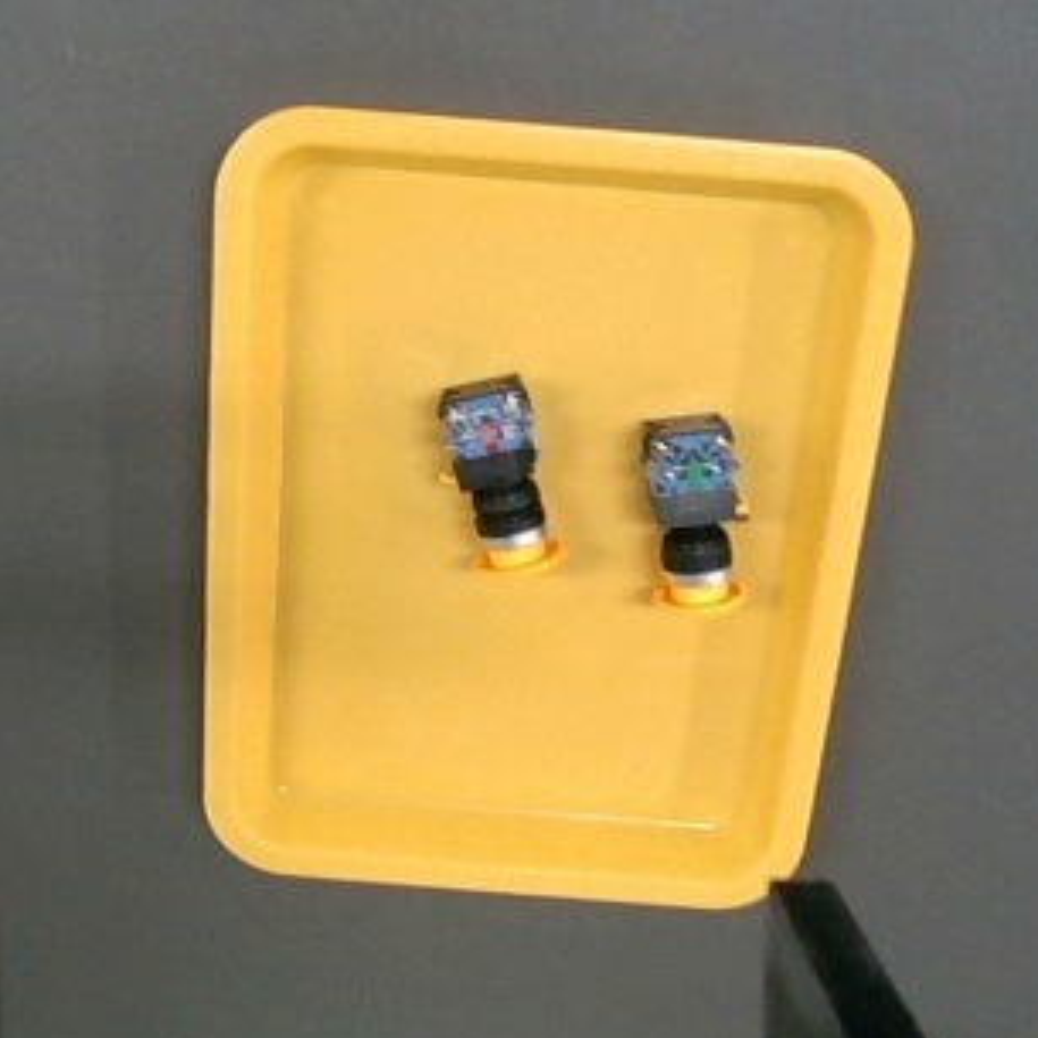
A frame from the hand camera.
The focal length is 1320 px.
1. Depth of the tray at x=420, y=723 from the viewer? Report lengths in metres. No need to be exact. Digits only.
0.59
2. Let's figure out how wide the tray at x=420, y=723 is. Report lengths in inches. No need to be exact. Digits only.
10
